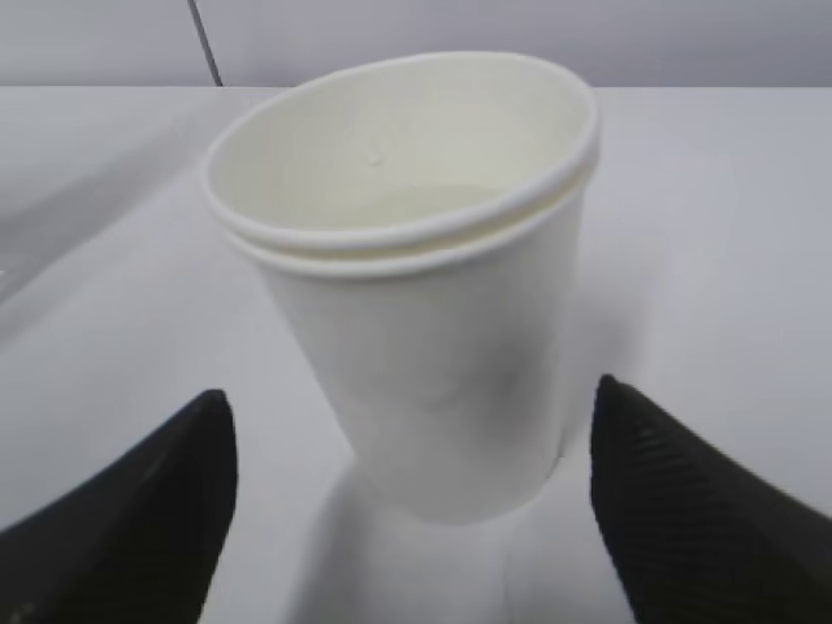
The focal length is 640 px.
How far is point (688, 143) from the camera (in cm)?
29.0
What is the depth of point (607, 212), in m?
0.255
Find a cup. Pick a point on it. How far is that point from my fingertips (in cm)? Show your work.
Where the fingertips would meet: at (412, 422), depth ≈ 12.1 cm
Cup: at (416, 326), depth ≈ 10.8 cm
Forward = object depth - fingertip depth = 10.8 - 12.1 = -1.3 cm
Right of the fingertips ≈ 0.1 cm
Down from the fingertips ≈ -1.9 cm
Straight-line distance = √(forward² + right² + down²) = √((-1.3)² + 0.1² + (-1.9)²) = 2.3 cm
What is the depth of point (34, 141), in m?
0.441
